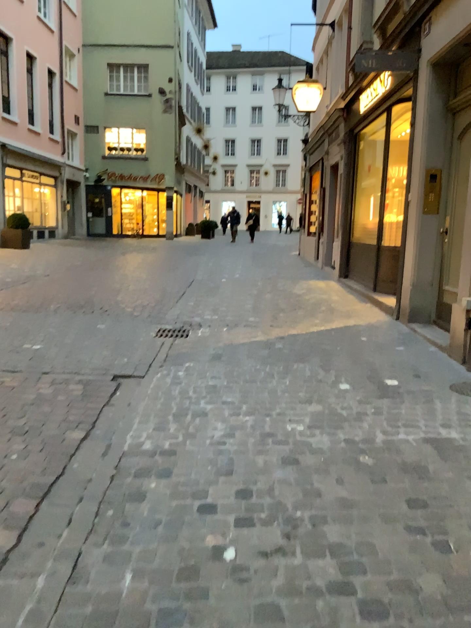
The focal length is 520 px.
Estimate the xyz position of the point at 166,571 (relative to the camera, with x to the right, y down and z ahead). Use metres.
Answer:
(-0.24, 0.92, 1.83)

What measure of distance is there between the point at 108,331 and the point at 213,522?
2.93 m

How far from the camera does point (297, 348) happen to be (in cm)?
459

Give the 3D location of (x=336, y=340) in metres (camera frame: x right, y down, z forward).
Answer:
(0.93, 0.31, 4.78)

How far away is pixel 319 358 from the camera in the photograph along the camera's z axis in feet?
14.4

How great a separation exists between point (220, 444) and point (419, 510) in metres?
1.06

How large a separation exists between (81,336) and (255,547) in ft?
10.1

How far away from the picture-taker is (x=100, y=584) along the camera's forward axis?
177cm

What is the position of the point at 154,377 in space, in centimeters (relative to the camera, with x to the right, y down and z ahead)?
(-59, 52, 386)

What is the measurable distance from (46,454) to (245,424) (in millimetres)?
1105

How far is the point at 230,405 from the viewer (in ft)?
11.1

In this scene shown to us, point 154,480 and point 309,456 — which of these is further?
point 309,456

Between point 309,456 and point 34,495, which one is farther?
point 309,456

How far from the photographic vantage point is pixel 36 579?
1.78 metres

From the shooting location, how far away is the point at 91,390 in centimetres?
356

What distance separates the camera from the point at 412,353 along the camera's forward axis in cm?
448

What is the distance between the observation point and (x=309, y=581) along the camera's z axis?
1.78m

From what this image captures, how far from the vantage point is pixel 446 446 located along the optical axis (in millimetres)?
2797

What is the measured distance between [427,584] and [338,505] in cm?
53

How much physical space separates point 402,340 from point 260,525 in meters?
3.09
